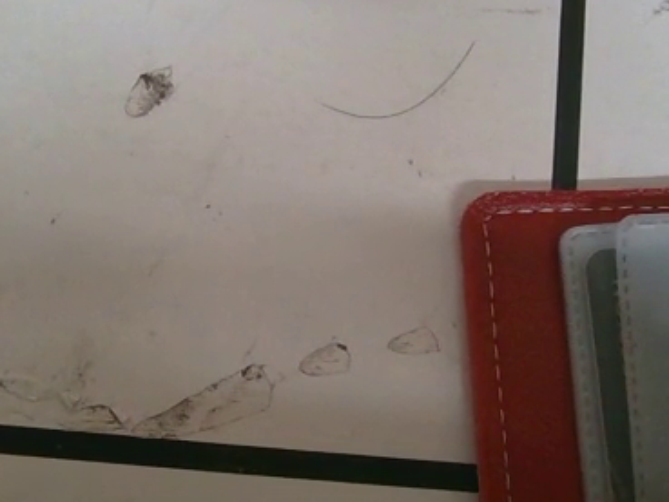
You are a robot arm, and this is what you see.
Depth estimate for the spot at (189, 385), please. (in metres) Roughly 0.100 m from the viewpoint.
depth of the spot at (557, 4)
(in metres) The camera is 0.111 m from the spot at (557, 4).
depth from camera for the spot at (151, 354)
(in metres) Depth: 0.100 m.
What's the depth of the spot at (285, 492) in this frame in metres? Depth: 0.099 m.
Distance of the spot at (86, 4) from the lens in metres? Close to 0.106 m.
Determine whether the spot at (113, 279) is positioned at a distance of less than 0.046 m from the camera. Reply YES or NO. NO.
Depth estimate for the spot at (20, 377), please. (in metres) About 0.099 m from the camera.
